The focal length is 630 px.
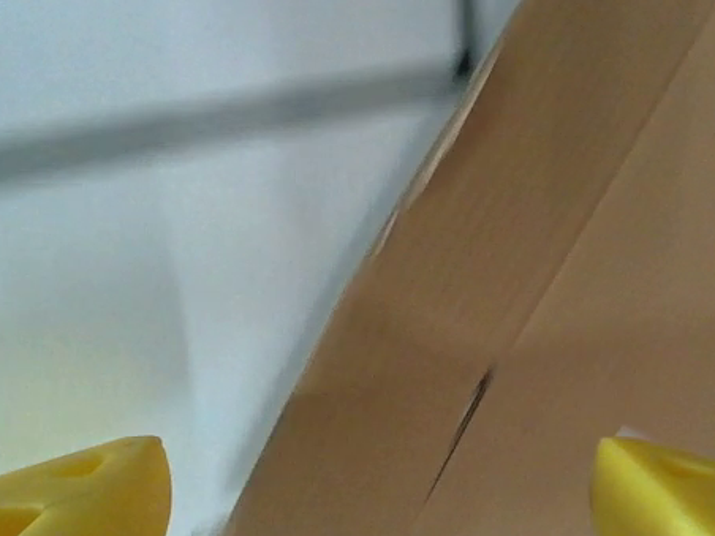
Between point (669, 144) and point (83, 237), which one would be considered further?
point (669, 144)

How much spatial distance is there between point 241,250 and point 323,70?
3.2 cm

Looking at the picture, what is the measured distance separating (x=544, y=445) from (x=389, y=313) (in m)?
0.07

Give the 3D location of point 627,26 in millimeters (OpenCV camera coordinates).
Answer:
(56, -50, 126)

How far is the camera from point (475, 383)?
0.14 m

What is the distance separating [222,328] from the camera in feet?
0.35

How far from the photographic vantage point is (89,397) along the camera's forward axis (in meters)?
0.10

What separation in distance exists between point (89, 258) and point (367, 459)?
70 mm

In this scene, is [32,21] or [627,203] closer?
[32,21]

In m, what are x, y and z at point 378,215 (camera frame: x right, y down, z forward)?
(0.004, -0.010, 0.115)

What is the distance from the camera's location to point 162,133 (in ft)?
0.30

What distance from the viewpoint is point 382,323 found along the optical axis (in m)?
0.12

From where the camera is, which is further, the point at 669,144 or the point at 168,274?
the point at 669,144

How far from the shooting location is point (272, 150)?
10.1 centimetres

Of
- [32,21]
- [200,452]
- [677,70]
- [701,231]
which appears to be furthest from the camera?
[701,231]

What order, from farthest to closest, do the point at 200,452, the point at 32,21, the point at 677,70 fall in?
the point at 677,70 → the point at 200,452 → the point at 32,21

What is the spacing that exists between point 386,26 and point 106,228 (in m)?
0.06

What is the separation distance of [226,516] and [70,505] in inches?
2.08

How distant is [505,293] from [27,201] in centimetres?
9.2

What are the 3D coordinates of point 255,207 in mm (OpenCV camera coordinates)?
(-17, -10, 103)

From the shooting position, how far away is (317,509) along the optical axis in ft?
0.42

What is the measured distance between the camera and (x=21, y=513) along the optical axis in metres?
0.07

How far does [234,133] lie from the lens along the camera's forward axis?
0.319 ft
